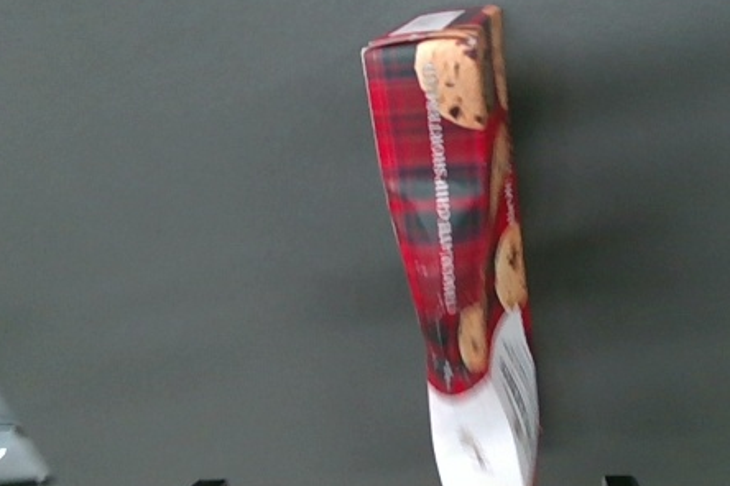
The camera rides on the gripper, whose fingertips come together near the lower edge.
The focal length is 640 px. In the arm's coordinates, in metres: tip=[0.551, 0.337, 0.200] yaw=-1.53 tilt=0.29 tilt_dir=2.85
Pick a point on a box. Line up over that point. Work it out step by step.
Box: at (464, 252)
Going straight down, the gripper lands at: (452, 289)
Error right in the picture ~ 0.005 m
Error up in the picture ~ 0.017 m
Picture right, in the arm's axes = (cos(yaw), sin(yaw)) = (cos(-1.53), sin(-1.53)) = (0.041, -0.999)
Picture up, in the arm's axes = (-sin(yaw), cos(yaw)) = (0.999, 0.041)
Move = error right * picture right + error up * picture up = 0.005 * (0.041, -0.999) + 0.017 * (0.999, 0.041) = (0.017, -0.004) m
New position = tip + move = (0.551, 0.337) + (0.017, -0.004) = (0.568, 0.333) m
Distance to move = sqrt(0.017**2 + (-0.004)**2) = 0.017 m
Lined up before the move (within 0.02 m)? 0.017 < 0.02, so yes
